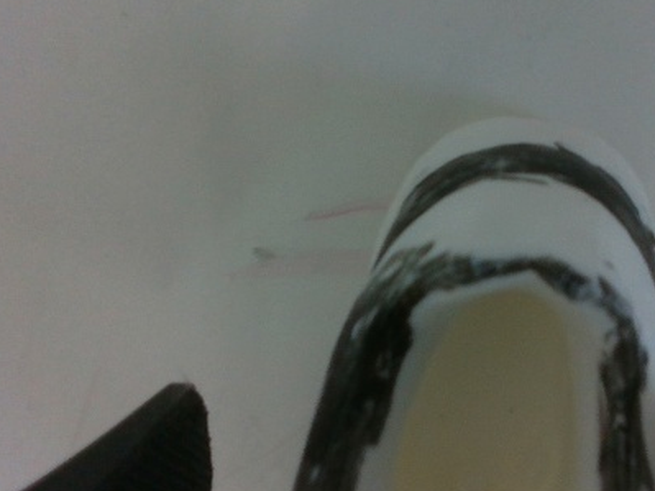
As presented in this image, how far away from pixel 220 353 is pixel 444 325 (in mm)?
69

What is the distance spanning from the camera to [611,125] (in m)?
0.130

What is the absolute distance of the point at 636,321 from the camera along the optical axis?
0.119m

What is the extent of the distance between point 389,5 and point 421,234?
51mm

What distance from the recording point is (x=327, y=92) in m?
0.142

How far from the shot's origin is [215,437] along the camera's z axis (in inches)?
6.19

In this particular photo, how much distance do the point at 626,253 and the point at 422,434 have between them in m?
0.049

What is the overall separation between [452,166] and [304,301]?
41 millimetres

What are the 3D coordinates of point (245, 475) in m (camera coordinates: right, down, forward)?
(-0.017, 0.048, 0.157)

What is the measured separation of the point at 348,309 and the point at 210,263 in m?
0.030

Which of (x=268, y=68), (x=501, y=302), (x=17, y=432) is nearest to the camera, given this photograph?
(x=501, y=302)

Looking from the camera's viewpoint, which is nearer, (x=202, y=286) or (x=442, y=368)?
(x=442, y=368)

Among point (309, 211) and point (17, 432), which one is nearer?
point (309, 211)

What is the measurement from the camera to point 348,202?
0.144 m

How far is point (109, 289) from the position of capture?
160mm

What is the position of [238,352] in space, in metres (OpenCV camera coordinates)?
(-0.018, 0.022, 0.154)

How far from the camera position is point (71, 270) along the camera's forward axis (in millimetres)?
162

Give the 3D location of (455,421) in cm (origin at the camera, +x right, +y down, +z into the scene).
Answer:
(1.7, 2.4, 10.0)

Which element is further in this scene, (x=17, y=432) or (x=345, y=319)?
(x=17, y=432)

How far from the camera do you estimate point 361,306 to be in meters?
0.118

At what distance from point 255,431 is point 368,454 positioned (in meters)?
0.060

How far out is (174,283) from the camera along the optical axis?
156 mm

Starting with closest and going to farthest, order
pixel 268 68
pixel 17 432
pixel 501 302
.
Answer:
1. pixel 501 302
2. pixel 268 68
3. pixel 17 432
